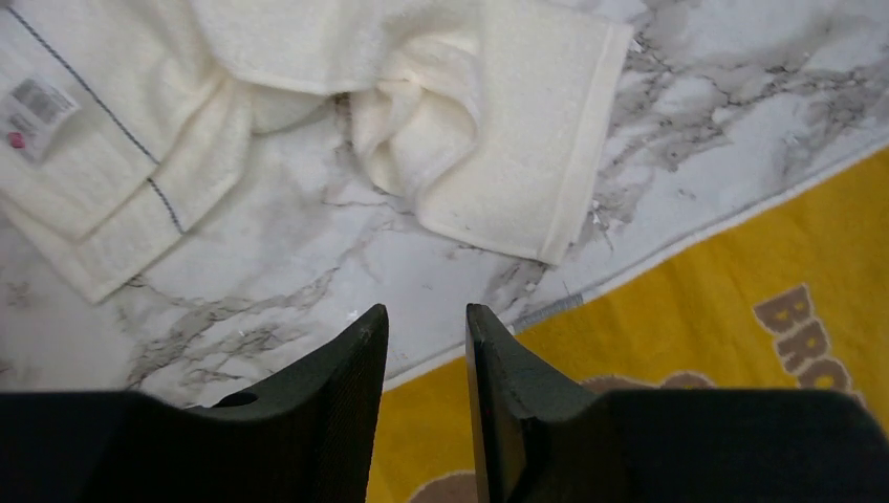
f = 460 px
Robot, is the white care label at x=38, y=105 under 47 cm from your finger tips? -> Yep
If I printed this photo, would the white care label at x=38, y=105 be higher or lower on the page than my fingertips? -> Higher
